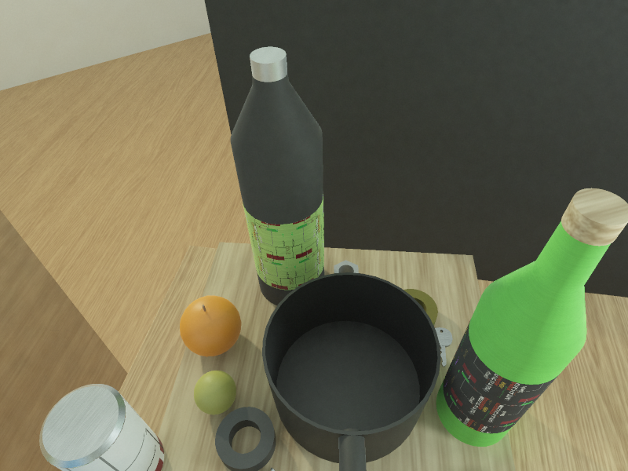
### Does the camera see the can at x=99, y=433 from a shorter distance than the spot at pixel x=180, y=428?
Yes.

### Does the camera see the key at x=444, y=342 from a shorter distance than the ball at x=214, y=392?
No.

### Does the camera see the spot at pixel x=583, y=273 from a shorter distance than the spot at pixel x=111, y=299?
Yes.

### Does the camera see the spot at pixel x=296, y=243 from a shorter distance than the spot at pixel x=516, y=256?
Yes.

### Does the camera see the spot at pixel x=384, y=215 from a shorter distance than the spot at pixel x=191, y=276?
No.

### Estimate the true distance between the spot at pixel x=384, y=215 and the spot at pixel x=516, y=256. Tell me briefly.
It comes to 286 mm.

